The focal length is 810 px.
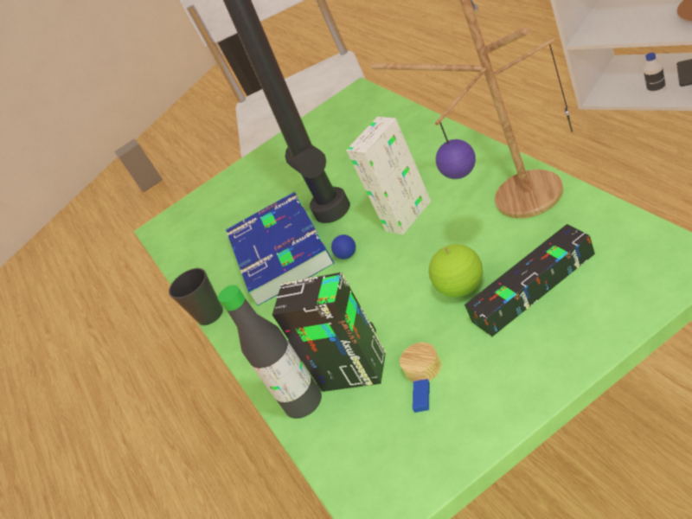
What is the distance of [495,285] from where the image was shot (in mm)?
1134

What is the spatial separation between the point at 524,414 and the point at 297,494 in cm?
114.7

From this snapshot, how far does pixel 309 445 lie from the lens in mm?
1107

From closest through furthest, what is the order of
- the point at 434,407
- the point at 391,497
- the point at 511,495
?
the point at 391,497 → the point at 434,407 → the point at 511,495

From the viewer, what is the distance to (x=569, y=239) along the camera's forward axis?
114.4 centimetres

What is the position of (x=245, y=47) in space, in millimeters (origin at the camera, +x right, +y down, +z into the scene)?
(-160, -338, 1284)

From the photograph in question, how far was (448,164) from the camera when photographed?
1113mm

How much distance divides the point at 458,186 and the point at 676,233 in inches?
15.57

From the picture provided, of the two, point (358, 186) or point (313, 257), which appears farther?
point (358, 186)

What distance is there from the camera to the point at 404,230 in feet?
4.48

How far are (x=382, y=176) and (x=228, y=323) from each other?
0.36 meters

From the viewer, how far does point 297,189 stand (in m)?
1.61

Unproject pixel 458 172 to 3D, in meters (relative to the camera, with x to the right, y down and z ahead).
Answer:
(0.156, -0.120, 1.117)

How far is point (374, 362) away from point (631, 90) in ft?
6.35

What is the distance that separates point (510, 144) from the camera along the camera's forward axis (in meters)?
1.24

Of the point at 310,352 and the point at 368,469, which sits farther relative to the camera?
the point at 310,352

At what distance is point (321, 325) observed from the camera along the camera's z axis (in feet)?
3.51

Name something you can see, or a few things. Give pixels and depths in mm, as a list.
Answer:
- bottle [272,356]: 1074 mm
- book [277,247]: 1425 mm
- block [421,395]: 1078 mm
- ball [455,159]: 1108 mm
